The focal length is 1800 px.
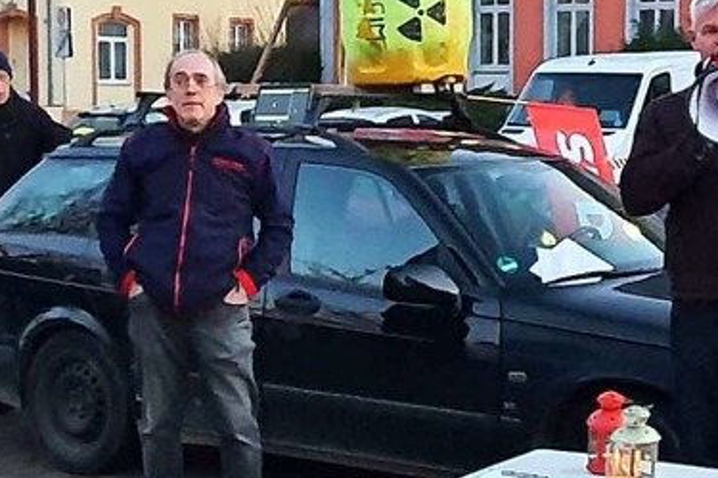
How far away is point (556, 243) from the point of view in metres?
7.12

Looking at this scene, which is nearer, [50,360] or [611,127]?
[50,360]

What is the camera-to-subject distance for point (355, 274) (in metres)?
7.29

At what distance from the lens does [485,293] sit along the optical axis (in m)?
6.84

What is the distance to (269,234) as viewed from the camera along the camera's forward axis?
6.56 m

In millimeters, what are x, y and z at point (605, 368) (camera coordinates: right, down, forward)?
(895, 468, 6496)

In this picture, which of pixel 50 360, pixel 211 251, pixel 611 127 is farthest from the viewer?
pixel 611 127

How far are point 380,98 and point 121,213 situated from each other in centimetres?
277

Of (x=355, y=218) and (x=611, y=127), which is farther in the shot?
(x=611, y=127)

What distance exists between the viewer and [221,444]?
22.2ft

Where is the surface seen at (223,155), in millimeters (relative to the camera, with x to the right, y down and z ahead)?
(-494, -302, 6538)

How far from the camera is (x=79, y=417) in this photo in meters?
8.26

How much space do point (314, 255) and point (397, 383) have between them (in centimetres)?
73

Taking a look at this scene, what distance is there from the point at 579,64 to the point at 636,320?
1448cm

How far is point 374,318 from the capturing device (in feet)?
23.4

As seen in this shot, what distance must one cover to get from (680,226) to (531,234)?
1433 mm

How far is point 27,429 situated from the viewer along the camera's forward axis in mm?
8636

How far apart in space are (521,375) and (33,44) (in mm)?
19242

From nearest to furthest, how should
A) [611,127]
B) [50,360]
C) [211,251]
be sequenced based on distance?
[211,251] → [50,360] → [611,127]

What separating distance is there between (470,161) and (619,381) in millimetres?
1402

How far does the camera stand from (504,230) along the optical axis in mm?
7100

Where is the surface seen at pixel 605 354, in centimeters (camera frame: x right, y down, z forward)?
(90, 42, 651)
